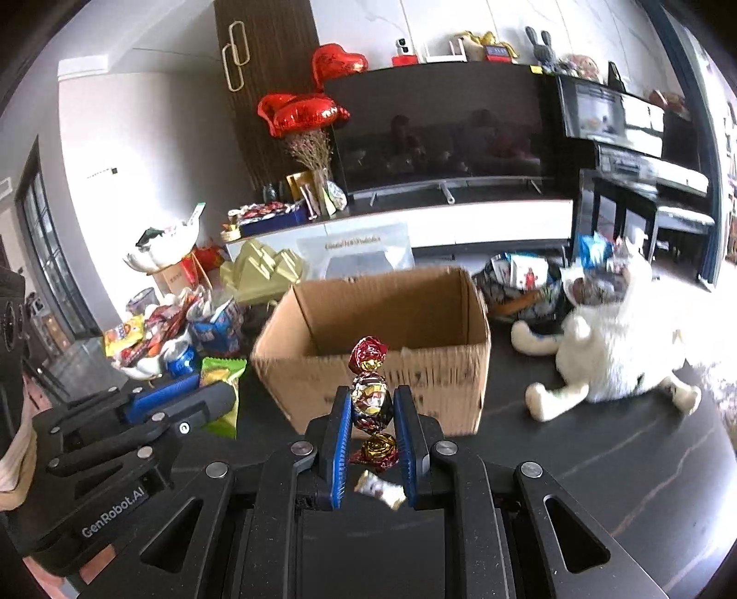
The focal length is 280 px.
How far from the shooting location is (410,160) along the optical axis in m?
1.39

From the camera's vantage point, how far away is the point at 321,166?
55.43 inches

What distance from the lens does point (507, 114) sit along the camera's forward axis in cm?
113.4

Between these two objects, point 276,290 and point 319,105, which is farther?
point 319,105

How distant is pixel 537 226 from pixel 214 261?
8.676 ft

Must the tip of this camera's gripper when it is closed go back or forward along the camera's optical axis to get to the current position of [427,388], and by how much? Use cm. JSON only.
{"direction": "forward", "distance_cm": 12.6}

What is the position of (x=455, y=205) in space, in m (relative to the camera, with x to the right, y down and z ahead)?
(0.389, -0.524, 1.225)

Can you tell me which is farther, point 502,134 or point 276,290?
point 502,134

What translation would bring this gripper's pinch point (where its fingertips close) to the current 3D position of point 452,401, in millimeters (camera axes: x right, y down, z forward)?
(78, 47, 136)

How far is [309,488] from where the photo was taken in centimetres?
6.5

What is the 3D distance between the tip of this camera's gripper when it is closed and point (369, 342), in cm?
2.6

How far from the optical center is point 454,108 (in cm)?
116.9

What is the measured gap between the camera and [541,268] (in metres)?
0.42

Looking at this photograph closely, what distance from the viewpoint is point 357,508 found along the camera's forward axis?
25.9 cm

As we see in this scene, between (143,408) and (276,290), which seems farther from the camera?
(276,290)

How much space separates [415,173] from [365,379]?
1.58 metres

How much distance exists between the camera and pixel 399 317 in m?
0.39

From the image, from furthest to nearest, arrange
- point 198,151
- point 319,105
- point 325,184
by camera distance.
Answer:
1. point 198,151
2. point 325,184
3. point 319,105

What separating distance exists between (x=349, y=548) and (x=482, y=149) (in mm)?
1706

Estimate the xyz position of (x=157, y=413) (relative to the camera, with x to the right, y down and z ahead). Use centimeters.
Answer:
(-9.3, 4.1, 9.1)

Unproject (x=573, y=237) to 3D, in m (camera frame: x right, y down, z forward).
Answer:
(1.074, -0.425, 1.204)

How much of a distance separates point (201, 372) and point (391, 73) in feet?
5.29

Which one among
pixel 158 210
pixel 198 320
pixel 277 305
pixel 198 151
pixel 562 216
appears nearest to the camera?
pixel 277 305

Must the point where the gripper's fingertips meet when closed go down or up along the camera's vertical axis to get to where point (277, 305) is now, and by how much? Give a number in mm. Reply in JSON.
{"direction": "up", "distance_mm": 51}

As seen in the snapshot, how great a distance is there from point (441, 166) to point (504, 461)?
1525 mm

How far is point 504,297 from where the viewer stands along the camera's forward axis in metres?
0.44

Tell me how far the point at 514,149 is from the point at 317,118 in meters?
1.07
